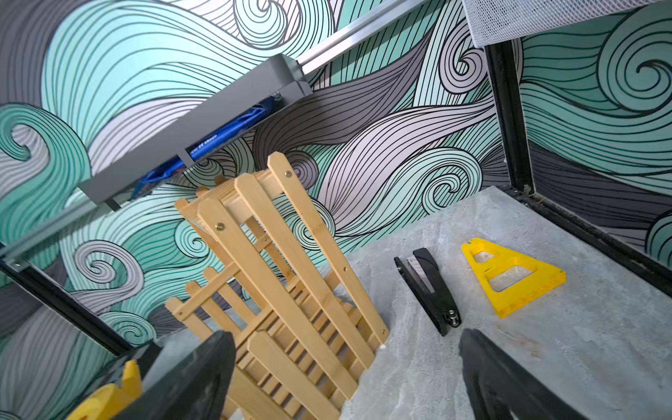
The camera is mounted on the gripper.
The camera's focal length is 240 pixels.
Q: What's the along-axis gap between the gripper tips and the yellow plastic block seen at 547,277?
(A) 2.6 cm
(B) 9.0 cm
(C) 16.6 cm
(D) 4.9 cm
A: C
Q: After a 55 cm push forward along its pointing axis, is the end effector still shy of the black stapler?
(A) Yes
(B) No
A: B
Q: L/R offset to the yellow plastic block seen at 547,277 from the tips?
(A) right: 25.3 cm
(B) left: 25.3 cm
A: A
Q: How much lateral travel brings the tool tip in line with the black stapler?
(A) left: 12.5 cm
(B) right: 12.5 cm
A: B
